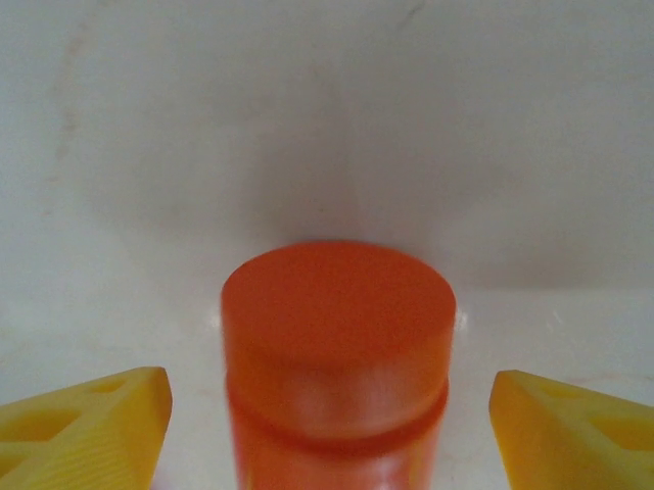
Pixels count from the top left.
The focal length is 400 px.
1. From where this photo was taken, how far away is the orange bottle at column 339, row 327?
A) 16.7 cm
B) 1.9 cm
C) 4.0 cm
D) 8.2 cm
D
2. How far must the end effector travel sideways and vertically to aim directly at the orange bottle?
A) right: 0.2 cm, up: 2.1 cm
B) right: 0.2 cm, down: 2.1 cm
A
